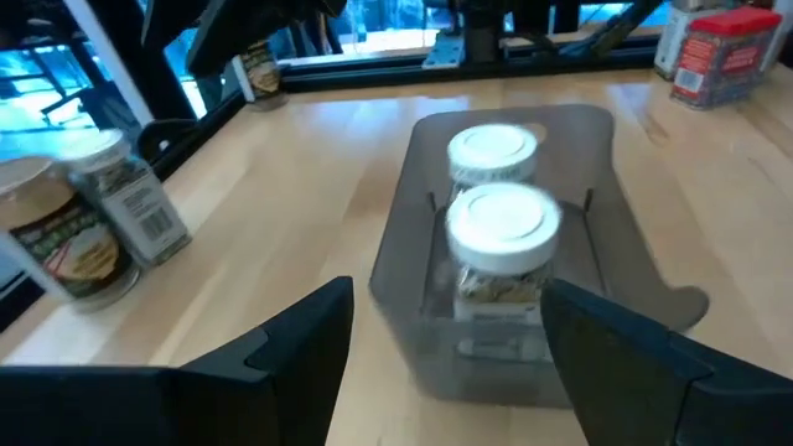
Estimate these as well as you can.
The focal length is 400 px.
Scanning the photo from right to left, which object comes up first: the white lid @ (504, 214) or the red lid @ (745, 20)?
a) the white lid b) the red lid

b

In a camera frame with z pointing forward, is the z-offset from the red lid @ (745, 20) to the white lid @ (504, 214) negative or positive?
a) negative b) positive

a

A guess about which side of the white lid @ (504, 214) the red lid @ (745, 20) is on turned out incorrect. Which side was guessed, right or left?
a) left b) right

a

